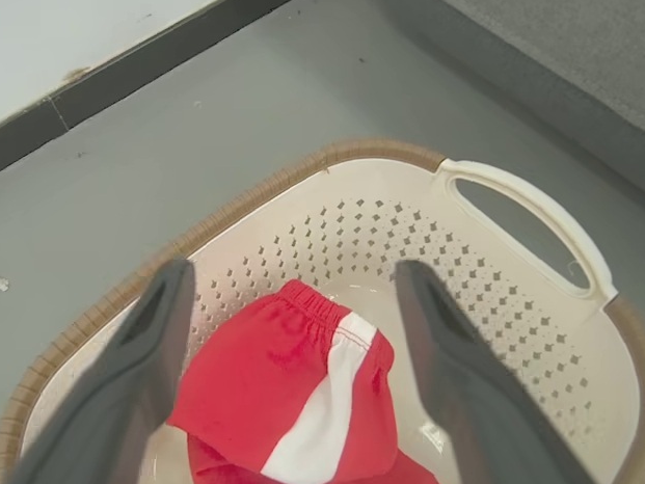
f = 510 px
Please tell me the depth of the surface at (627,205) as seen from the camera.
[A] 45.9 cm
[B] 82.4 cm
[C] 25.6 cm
A

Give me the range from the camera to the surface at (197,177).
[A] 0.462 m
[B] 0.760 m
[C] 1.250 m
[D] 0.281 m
A

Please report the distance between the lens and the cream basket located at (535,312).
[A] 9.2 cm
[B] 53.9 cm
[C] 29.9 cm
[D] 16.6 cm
C

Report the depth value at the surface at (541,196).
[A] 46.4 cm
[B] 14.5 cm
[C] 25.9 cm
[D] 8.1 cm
C

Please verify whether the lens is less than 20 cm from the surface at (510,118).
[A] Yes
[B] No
B

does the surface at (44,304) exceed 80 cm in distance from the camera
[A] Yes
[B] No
B

